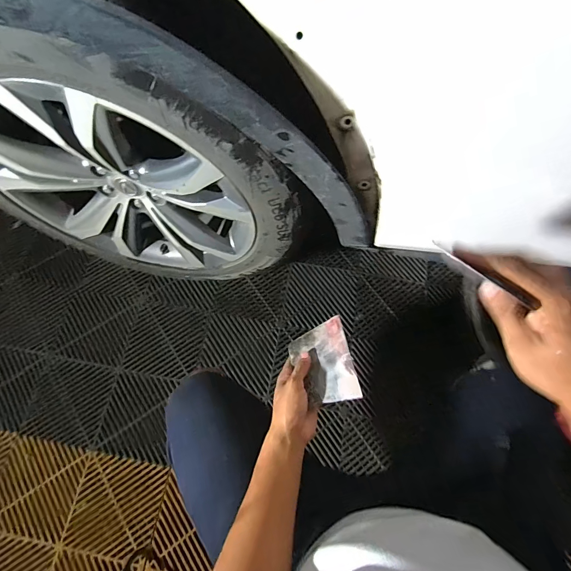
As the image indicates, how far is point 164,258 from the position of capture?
935 mm

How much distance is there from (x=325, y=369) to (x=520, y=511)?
0.67 m

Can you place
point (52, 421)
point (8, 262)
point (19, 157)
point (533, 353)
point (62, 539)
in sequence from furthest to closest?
point (8, 262)
point (52, 421)
point (62, 539)
point (19, 157)
point (533, 353)

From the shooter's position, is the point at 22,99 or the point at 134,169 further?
the point at 134,169

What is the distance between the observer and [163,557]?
2.618 ft

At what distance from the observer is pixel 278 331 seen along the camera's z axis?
100.9 cm

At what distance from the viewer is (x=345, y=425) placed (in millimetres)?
919

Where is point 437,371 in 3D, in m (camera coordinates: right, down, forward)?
(0.415, 0.235, 1.002)

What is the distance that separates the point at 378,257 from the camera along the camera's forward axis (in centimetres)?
109.5

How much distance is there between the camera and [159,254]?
3.067 ft

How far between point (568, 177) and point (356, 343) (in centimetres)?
77.7

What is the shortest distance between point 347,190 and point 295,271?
60.2 centimetres

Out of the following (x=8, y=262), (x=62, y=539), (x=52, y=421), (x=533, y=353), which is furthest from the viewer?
(x=8, y=262)

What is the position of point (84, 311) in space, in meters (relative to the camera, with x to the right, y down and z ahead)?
(-0.566, 0.071, 1.000)

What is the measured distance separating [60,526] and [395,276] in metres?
1.04

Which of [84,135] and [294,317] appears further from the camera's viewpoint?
[294,317]

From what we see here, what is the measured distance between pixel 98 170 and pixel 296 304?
600mm

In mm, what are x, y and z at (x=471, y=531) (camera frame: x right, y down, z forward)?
(226, 299, 451)

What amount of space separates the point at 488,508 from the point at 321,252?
757 millimetres

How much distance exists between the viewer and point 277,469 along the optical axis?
0.49 metres

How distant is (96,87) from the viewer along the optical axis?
44.1cm

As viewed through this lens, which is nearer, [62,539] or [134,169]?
[134,169]

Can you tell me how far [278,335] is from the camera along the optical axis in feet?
3.29
